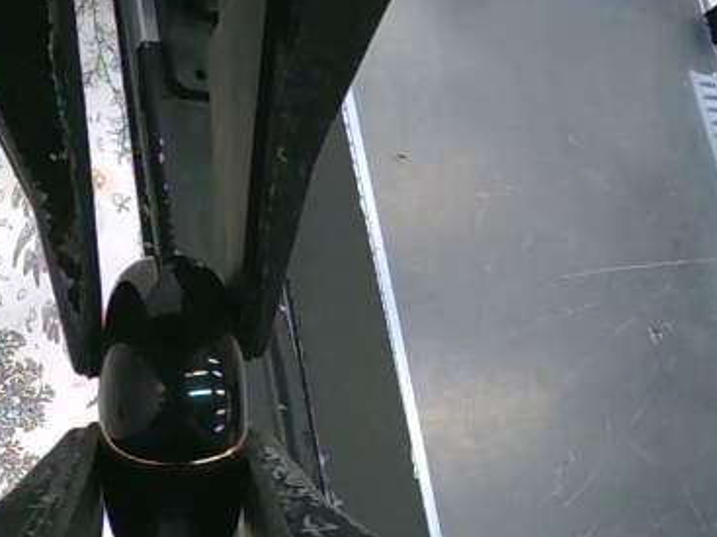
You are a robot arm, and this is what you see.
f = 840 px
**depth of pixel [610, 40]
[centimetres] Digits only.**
68.3

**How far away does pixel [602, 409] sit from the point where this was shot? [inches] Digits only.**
21.4

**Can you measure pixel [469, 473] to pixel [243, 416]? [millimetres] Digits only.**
357

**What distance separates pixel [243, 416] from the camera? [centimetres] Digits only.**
12.7

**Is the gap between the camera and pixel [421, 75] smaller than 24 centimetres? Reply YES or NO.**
NO

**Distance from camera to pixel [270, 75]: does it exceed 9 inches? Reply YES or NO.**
NO

